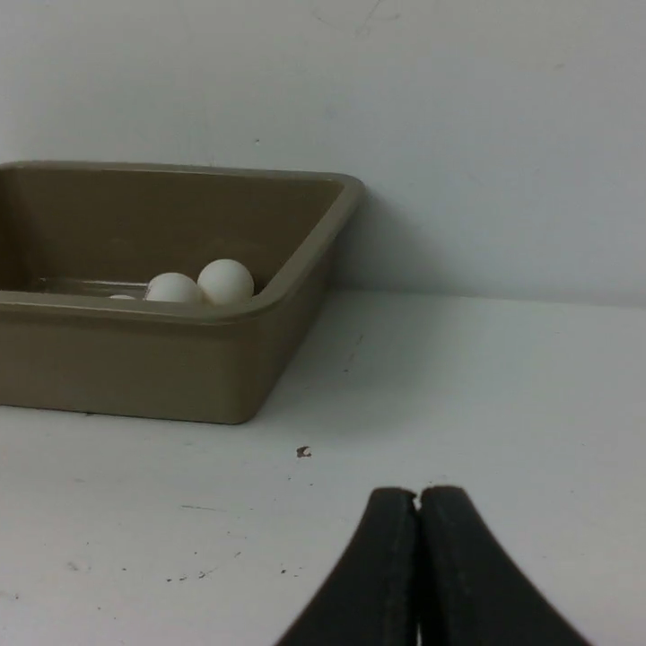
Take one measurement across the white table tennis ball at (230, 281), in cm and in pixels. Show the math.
Real size ≈ 3.9 cm
Endpoints: (197, 281), (253, 281)
Size in pixels = 253 - 197 = 56 px
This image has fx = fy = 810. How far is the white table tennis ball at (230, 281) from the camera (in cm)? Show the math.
Distance from the camera = focal length × real size / size in pixels = 810 × 3.9 / 56 = 56.4 cm
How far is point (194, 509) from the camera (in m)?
0.420
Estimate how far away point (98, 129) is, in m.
0.626
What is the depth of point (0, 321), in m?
0.455
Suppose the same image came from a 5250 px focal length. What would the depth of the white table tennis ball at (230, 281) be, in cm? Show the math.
Distance from the camera = focal length × real size / size in pixels = 5250 × 3.9 / 56 = 365.6 cm
